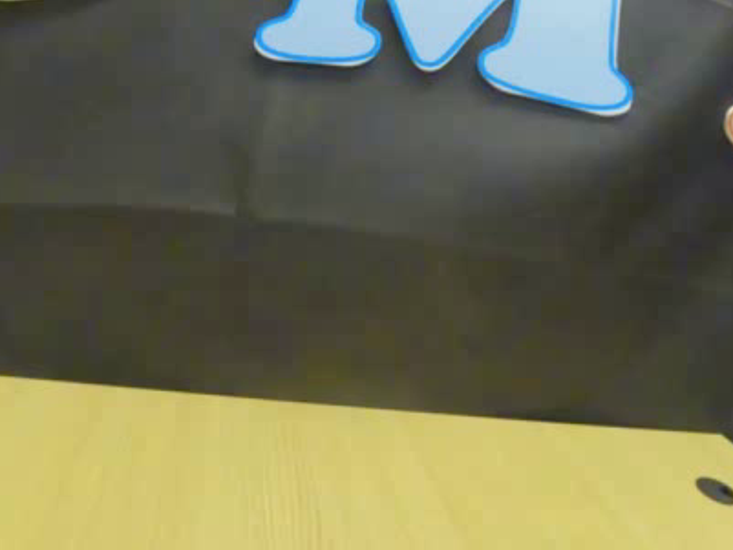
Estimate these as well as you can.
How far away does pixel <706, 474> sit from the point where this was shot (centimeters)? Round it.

Roughly 60cm.

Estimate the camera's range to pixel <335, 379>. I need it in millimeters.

Roughly 636mm.

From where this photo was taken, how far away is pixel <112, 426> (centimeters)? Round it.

Roughly 45cm.

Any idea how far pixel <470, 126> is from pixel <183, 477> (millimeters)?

Roughly 464mm.

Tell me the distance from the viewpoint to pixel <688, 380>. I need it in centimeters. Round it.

Roughly 64cm.

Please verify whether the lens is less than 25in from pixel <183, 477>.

Yes.

